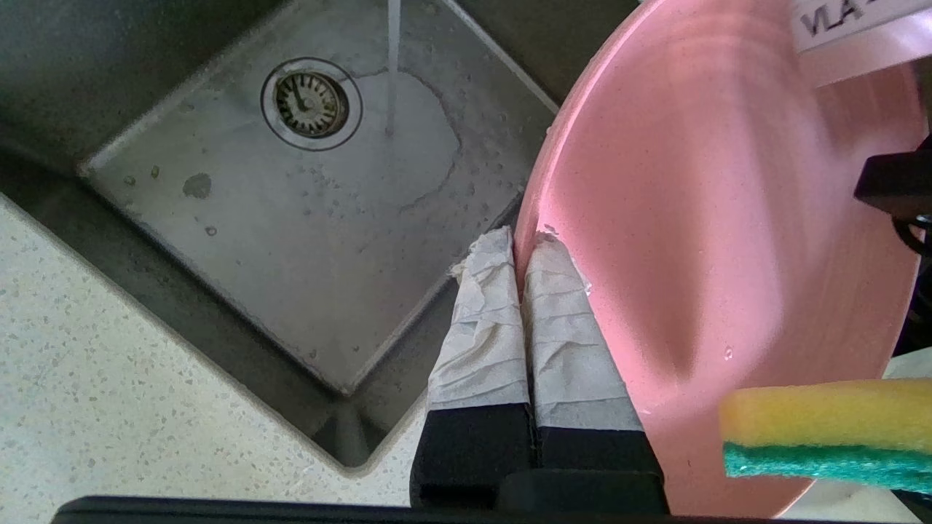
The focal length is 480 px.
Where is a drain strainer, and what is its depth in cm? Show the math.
Location: (312, 100)
Edge pixels: (261, 95), (361, 112)
Apparent size = √((361 - 261)² + (112 - 95)²) = 101 px
True size ≈ 11.8 cm
Distance from the camera = focal length · true size / apparent size = 480 · 11.8 / 101 = 56.1 cm
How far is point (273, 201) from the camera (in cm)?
55.6
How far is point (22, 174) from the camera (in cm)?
37.2
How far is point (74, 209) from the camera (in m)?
0.402
